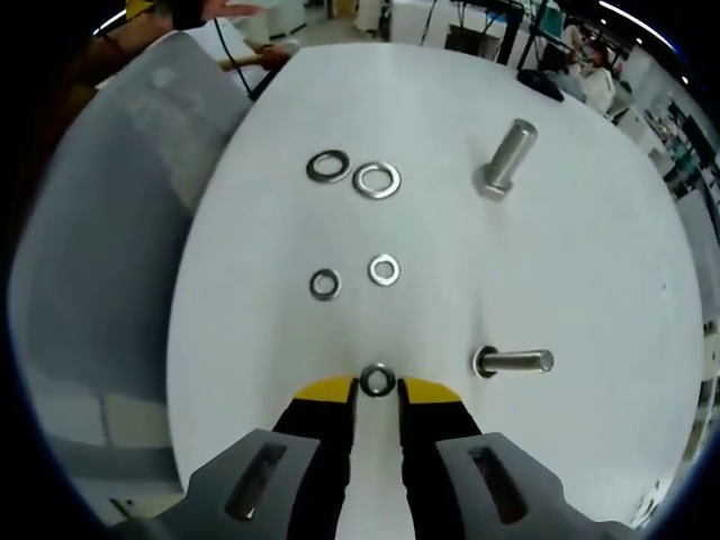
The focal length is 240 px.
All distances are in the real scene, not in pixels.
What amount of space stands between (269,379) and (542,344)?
6.79 inches

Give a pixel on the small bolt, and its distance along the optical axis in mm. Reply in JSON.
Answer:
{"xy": [514, 360], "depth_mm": 89}

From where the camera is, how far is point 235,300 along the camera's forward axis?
0.134m

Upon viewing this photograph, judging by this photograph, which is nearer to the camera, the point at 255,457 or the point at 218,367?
the point at 255,457

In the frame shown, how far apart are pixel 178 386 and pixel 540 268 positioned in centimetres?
27.2

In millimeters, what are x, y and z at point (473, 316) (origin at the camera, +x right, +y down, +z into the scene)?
(61, 25, 131)

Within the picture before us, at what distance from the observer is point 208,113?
173mm

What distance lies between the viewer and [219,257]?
0.144 m

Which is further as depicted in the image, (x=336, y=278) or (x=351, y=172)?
(x=351, y=172)

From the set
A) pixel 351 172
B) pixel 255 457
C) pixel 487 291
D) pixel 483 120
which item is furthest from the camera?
pixel 483 120

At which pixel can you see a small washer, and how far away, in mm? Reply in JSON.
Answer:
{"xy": [377, 381], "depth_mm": 119}

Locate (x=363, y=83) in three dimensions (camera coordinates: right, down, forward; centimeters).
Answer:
(-0.7, -22.7, 21.7)

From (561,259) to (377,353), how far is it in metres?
0.158

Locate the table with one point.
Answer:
(585, 259)

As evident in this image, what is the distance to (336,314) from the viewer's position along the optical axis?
5.19 inches

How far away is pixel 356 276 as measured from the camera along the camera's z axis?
13.9cm

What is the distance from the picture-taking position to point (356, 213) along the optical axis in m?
0.153

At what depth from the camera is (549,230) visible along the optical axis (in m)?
0.151

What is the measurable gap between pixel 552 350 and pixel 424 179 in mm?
154

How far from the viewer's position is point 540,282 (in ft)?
0.449
